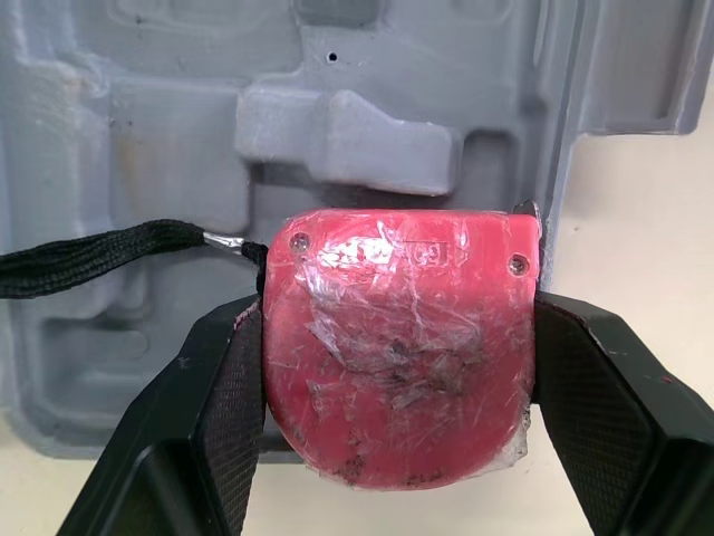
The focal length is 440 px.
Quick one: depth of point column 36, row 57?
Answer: 8.8 cm
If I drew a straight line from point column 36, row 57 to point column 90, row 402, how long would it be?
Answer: 7.5 cm
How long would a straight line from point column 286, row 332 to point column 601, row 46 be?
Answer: 8.7 cm
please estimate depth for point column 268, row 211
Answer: 10.5 cm
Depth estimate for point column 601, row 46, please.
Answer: 8.9 cm
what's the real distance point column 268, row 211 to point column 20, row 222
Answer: 5.1 cm
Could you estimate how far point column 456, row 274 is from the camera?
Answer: 8.9 cm
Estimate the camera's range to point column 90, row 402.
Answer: 10.0 cm
